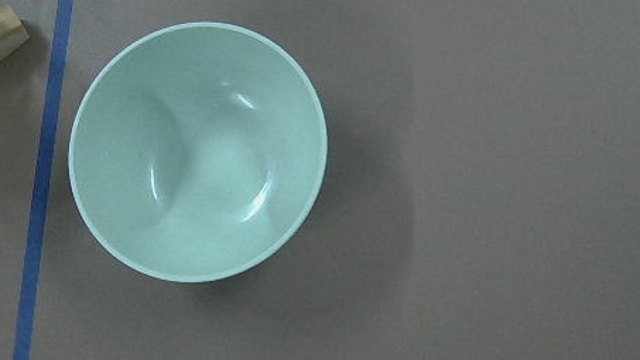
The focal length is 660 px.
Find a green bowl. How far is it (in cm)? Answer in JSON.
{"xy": [198, 151], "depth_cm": 38.2}
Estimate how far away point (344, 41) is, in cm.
39.3
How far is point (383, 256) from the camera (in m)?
0.368
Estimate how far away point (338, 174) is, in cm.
37.9
